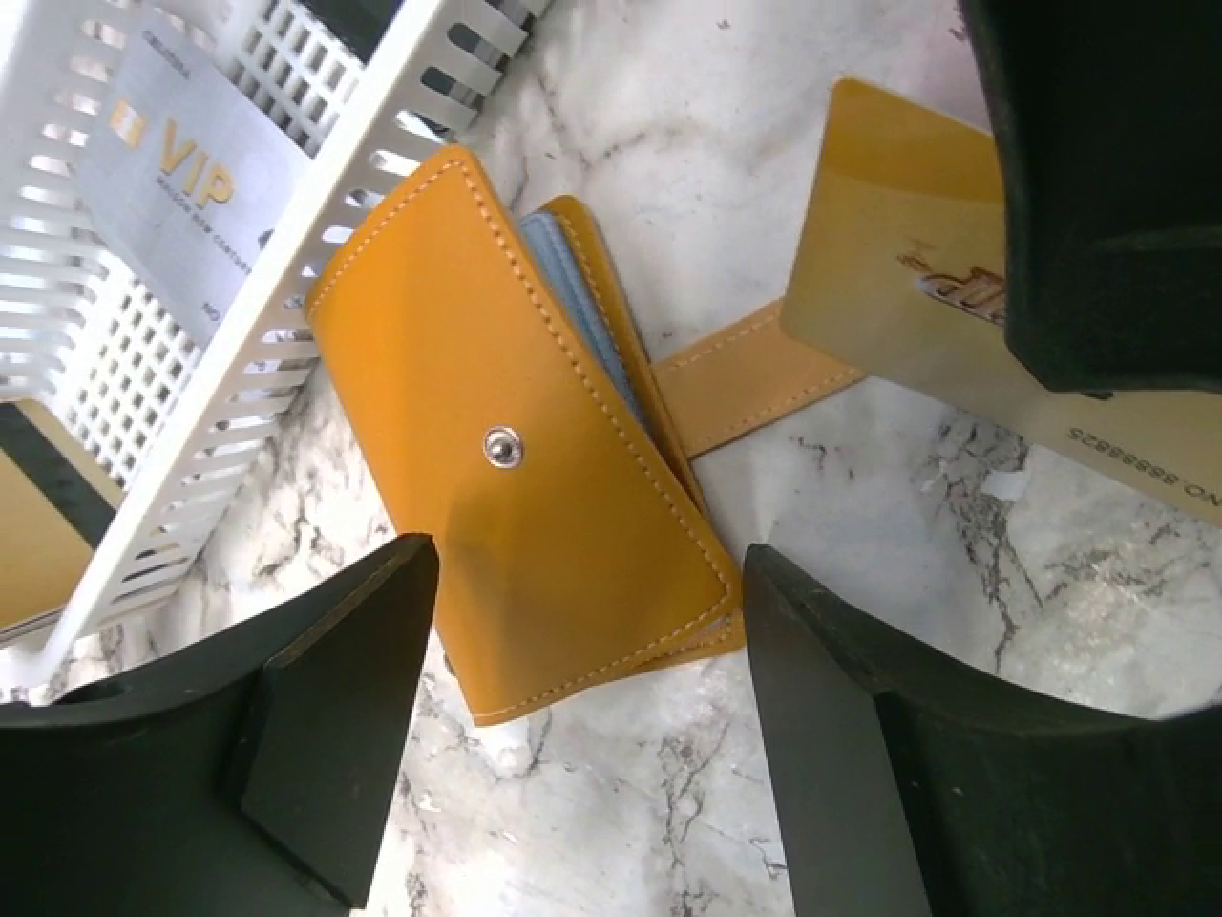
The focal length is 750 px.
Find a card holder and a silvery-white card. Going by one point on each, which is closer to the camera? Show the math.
Card holder: at (587, 572), depth ≈ 14.9 cm
Silvery-white card: at (188, 172), depth ≈ 18.8 cm
Depths: 14.9 < 18.8
Closer to the camera: card holder
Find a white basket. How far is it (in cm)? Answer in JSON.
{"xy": [176, 419], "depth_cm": 16.2}
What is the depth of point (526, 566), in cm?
15.3
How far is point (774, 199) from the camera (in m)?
0.148
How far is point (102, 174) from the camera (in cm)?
20.1
